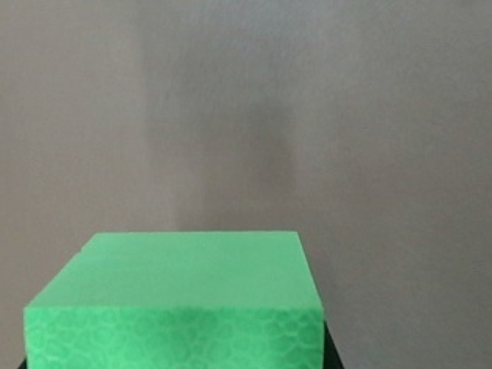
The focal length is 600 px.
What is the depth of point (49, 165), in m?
0.270
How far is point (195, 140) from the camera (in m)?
0.260
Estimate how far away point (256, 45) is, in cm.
25.2
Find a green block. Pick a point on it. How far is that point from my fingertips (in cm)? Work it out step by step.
Where the fingertips would meet: pixel (186, 346), depth ~ 16.4 cm
Green block: pixel (176, 343), depth ~ 11.9 cm
Ahead = object depth - fingertip depth = 11.9 - 16.4 = -4.5 cm
Right of the fingertips ~ 0.1 cm
Down from the fingertips ~ -1.7 cm
Straight-line distance = sqrt(ahead**2 + right**2 + down**2) = sqrt((-4.5)**2 + 0.1**2 + (-1.7)**2) = 4.8 cm
